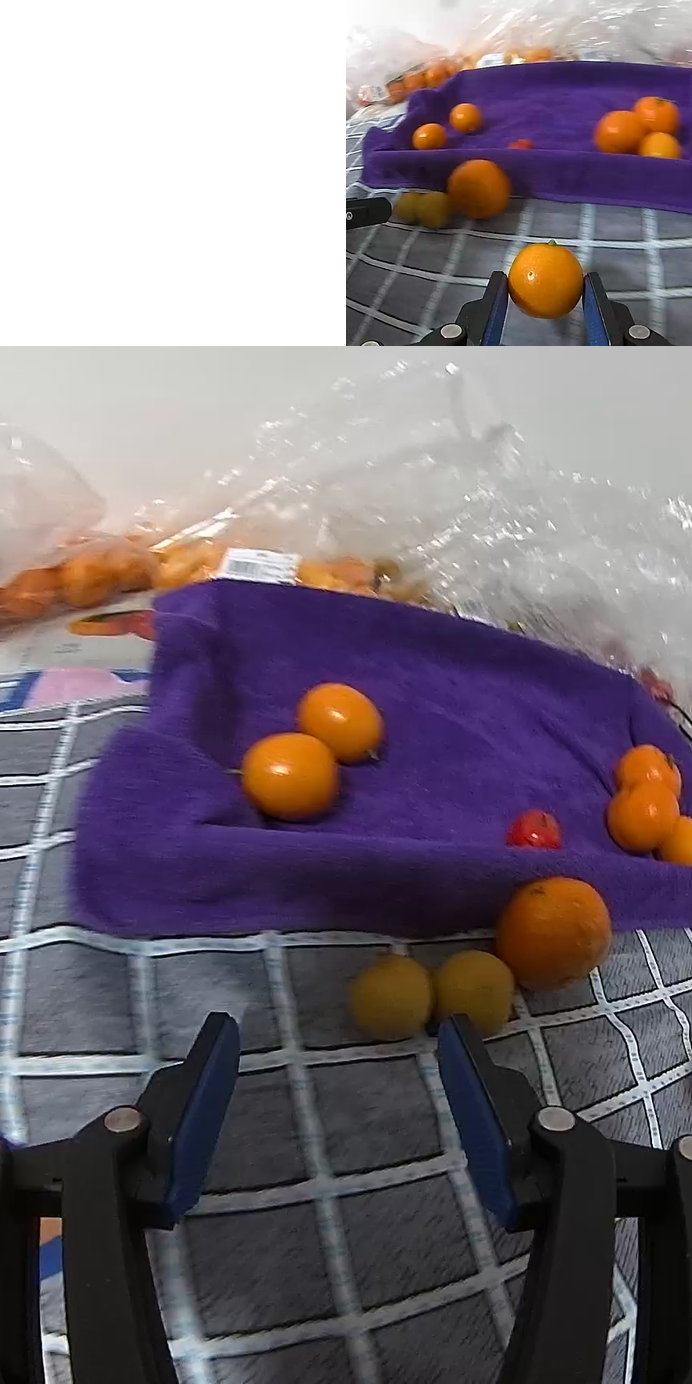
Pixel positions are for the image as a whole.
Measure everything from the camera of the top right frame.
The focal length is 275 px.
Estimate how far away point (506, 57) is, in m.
0.36
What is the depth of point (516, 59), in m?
0.36
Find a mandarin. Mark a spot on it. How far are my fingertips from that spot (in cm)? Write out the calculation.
Where the fingertips would meet: pixel (547, 286), depth ≈ 12.9 cm
Mandarin: pixel (545, 281), depth ≈ 10.4 cm
Forward = object depth - fingertip depth = 10.4 - 12.9 = -2.5 cm
Right of the fingertips ≈ -0.1 cm
Down from the fingertips ≈ -0.9 cm
Straight-line distance = √(forward² + right² + down²) = √((-2.5)² + (-0.1)² + (-0.9)²) = 2.7 cm
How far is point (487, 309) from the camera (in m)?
0.09
